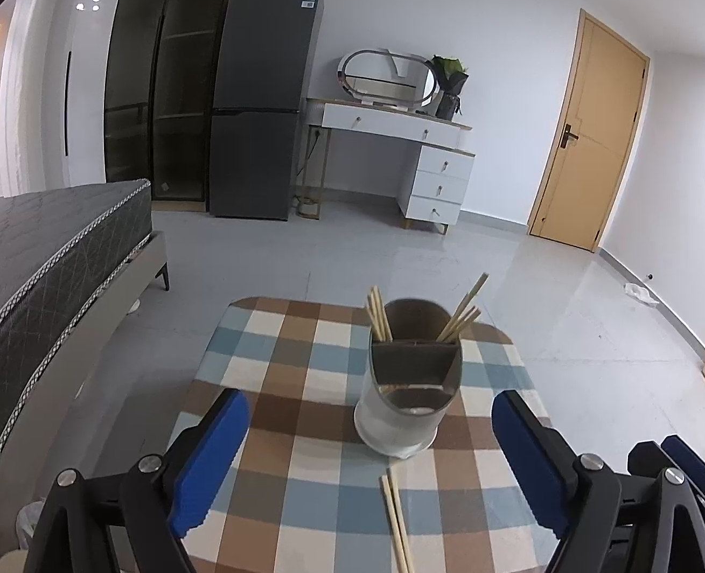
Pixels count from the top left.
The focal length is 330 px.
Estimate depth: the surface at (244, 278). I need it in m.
Approx. 1.329 m.
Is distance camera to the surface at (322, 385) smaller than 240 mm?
Nope.
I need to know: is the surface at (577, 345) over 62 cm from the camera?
Yep.
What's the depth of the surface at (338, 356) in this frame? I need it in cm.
Approx. 54.1 cm.
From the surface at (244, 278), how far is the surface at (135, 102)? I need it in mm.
Approx. 1392 mm.
